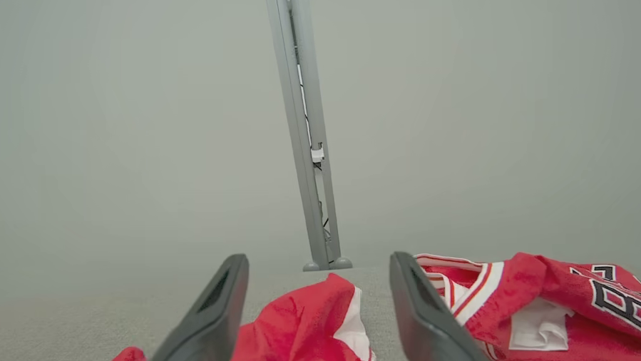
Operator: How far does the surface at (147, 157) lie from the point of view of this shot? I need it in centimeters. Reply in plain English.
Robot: The range from the camera to the surface at (147, 157) is 75.0 cm.
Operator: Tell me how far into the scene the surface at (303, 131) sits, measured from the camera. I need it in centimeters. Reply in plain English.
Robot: The camera is separated from the surface at (303, 131) by 72.6 cm.
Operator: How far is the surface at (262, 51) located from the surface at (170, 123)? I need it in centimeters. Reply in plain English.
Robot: Measured in 3D, the distance from the surface at (262, 51) to the surface at (170, 123) is 23.6 cm.
